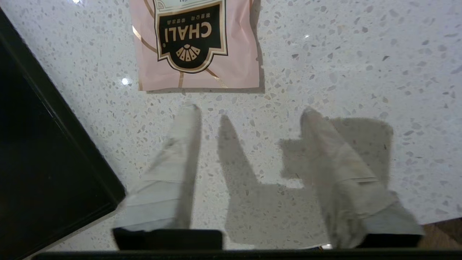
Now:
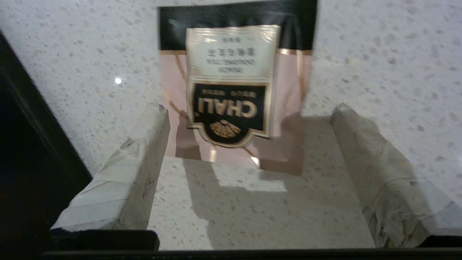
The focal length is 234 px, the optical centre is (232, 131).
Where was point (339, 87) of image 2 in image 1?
[287, 1]
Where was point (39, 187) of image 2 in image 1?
[37, 146]
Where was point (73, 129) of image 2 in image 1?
[62, 83]
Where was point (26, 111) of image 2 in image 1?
[19, 68]
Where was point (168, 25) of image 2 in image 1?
out of view
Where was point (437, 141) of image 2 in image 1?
[381, 40]
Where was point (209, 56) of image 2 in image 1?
out of view
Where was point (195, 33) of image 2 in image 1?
out of view
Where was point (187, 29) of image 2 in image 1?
out of view
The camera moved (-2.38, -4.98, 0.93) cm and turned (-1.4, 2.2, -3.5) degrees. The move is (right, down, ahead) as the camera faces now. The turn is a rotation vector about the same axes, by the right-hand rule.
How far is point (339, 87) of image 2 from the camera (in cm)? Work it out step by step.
Same point in image 1: (287, 1)
Lens distortion: small
Without the rotation = (287, 1) rotated by (1.4, -2.2, 3.5) degrees = (286, -2)
Parallax in y = -2 - 87 = -89 px
Pixels from centre = -2 - 131 = -133 px
Depth = (focal length * move down - pixels from centre * move ahead) / parallax = (234 * (-4.98) - (-133) * 0.93) / (-89) = (-1165.32 - (-123.69)) / (-89) = -1041.63 / (-89) = 11.7 cm
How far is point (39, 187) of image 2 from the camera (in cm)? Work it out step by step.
Same point in image 1: (37, 146)
Lens distortion: small
Without the rotation = (37, 146) rotated by (1.4, -2.2, 3.5) degrees = (21, 128)
Parallax in y = 128 - 187 = -59 px
Pixels from centre = 128 - 131 = -3 px
Depth = (focal length * move down - pixels from centre * move ahead) / parallax = (234 * (-4.98) - (-3) * 0.93) / (-59) = (-1165.32 - (-2.79)) / (-59) = -1162.53 / (-59) = 19.7 cm
